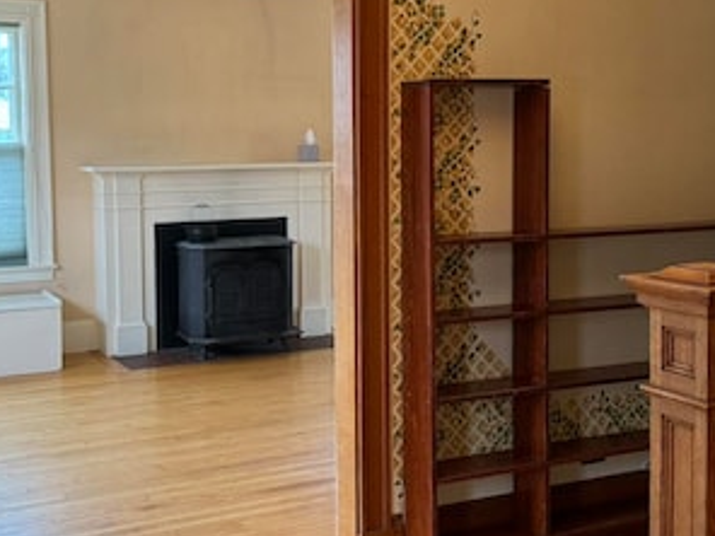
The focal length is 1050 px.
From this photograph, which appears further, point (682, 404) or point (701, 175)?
point (701, 175)

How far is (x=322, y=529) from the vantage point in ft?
13.6

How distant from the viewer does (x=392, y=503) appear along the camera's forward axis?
12.1 ft

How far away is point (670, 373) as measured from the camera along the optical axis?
80.6 inches

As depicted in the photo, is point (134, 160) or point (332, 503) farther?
point (134, 160)

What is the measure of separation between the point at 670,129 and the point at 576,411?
117 cm

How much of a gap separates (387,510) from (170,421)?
7.42ft

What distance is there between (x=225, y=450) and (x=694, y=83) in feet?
8.96

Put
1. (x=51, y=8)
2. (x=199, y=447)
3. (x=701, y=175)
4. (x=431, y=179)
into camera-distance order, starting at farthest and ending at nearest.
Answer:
(x=51, y=8) → (x=199, y=447) → (x=701, y=175) → (x=431, y=179)

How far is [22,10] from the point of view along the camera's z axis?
270 inches

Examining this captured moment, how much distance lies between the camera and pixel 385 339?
3613 millimetres

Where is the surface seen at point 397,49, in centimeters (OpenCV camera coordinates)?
(13, -74, 353)

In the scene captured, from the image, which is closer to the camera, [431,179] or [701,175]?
[431,179]

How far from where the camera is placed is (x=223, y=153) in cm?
768

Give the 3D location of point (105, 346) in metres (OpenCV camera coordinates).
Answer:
(-1.76, 0.54, 7.33)

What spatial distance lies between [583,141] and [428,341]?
1.06 m

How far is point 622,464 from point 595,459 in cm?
41

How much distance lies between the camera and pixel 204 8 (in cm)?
747

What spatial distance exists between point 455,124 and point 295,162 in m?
4.27

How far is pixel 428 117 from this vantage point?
3.36 m

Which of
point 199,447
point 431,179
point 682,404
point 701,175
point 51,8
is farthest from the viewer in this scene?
point 51,8

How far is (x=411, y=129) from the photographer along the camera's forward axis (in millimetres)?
3517

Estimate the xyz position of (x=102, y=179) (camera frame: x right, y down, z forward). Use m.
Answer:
(-1.74, -0.60, 7.09)
